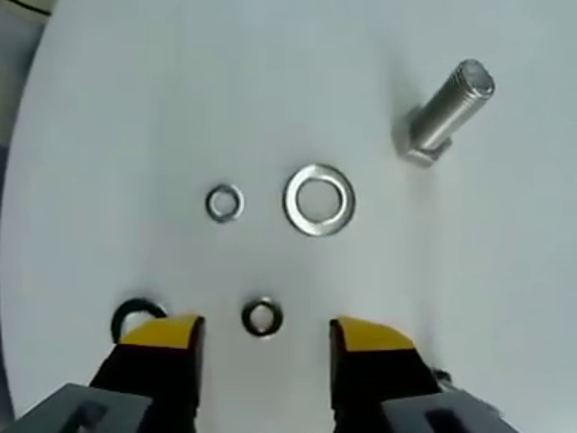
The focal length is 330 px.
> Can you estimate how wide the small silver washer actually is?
19 mm.
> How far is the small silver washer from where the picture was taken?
143 mm.
